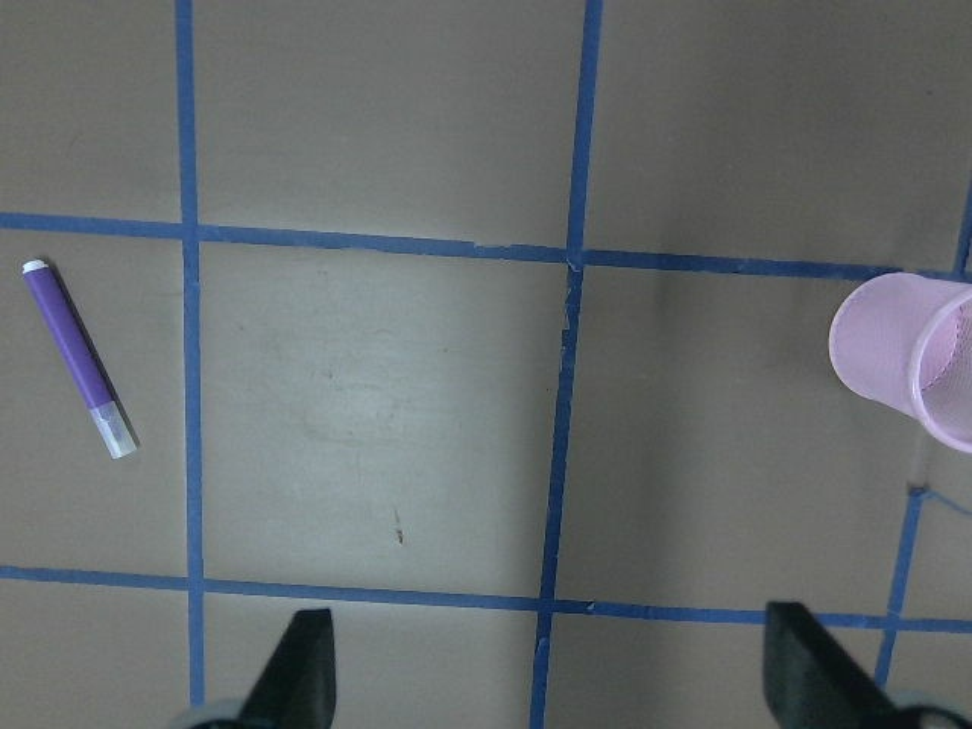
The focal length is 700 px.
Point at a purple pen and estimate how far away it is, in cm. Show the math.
Position in the image: (78, 359)
Opposite edges: (32, 261), (126, 455)
Span in pixels = sqrt((126 - 32)^2 + (455 - 261)^2) = 216 px
Real span: about 13.4 cm
Depth = focal length * real span / span in pixels = 700 * 13.4 / 216 = 43.4 cm
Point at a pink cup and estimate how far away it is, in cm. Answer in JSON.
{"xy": [912, 357], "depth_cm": 35.4}
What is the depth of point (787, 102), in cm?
42.2
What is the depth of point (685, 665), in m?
0.495
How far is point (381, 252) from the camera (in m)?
0.440
